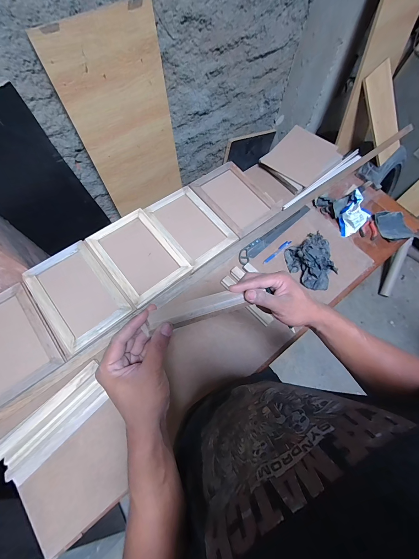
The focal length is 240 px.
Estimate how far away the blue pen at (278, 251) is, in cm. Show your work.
Opposite edges: (262, 263), (291, 241)
True span across the view ≈ 12.6 cm
Apparent span = √((291 - 262)² + (263 - 241)²) = 36 px
Depth = focal length · true span / apparent span = 240 · 12.6 / 36 = 84.0 cm
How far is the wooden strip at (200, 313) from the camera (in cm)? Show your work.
Opposite edges: (142, 327), (246, 303)
True span across the view ≈ 15.2 cm
Apparent span = √((246 - 142)² + (327 - 303)²) = 107 px
Depth = focal length · true span / apparent span = 240 · 15.2 / 107 = 34.1 cm
